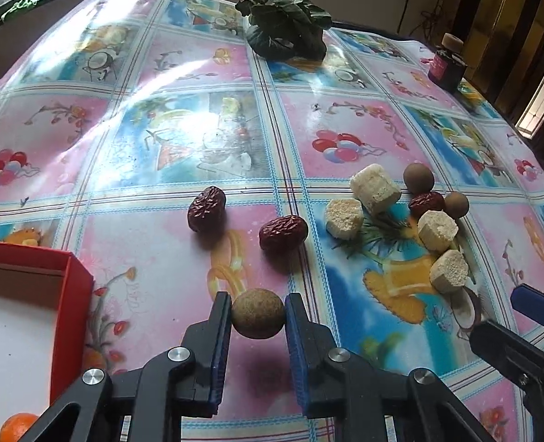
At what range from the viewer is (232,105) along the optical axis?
0.242 metres

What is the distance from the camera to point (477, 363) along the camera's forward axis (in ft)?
0.423

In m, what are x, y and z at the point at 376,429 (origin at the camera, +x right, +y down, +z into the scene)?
(0.025, 0.047, 0.049)

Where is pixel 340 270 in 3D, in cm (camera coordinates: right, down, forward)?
(4.0, 2.8, 15.9)

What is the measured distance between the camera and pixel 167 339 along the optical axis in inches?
4.94

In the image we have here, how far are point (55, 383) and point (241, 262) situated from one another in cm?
11.6

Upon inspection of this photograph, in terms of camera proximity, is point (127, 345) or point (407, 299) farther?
point (407, 299)

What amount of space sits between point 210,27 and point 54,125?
0.872 feet

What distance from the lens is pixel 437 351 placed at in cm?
13.4

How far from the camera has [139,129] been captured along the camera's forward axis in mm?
214

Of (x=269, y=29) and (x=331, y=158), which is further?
(x=269, y=29)

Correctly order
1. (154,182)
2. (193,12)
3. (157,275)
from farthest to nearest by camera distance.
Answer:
(193,12)
(154,182)
(157,275)

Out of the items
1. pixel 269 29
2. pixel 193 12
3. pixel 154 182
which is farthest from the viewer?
pixel 193 12

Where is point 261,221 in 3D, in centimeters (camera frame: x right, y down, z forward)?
(-0.6, 0.0, 17.2)

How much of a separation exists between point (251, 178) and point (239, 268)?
0.220 feet

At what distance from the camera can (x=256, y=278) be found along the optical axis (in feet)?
0.493

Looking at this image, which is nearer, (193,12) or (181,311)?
(181,311)

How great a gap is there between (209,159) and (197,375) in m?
0.157

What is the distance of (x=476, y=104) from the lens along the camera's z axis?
0.351 meters

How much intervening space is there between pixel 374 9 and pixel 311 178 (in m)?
1.326

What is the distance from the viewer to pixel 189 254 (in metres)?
0.154

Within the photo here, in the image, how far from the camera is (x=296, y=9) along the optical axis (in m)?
0.299

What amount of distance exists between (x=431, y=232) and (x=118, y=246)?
198 millimetres
